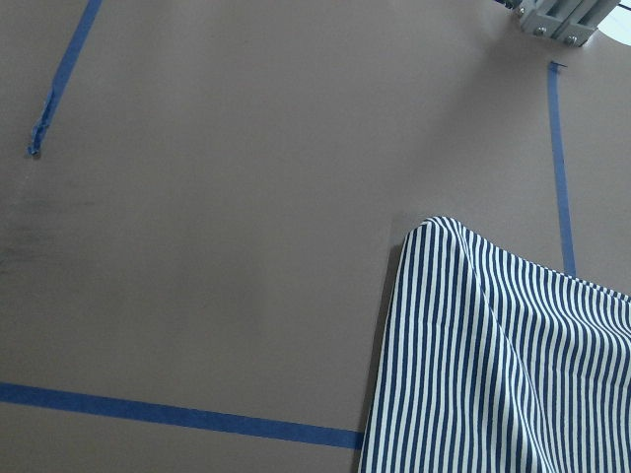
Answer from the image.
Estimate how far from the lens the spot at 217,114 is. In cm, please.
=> 34.2 centimeters.
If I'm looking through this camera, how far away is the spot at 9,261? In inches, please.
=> 10.9 inches.
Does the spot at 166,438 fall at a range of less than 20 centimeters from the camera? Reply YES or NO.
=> NO.
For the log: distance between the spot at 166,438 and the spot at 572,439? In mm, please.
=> 258 millimeters.
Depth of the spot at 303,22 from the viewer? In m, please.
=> 0.392 meters.
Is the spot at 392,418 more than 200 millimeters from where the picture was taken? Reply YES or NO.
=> YES.
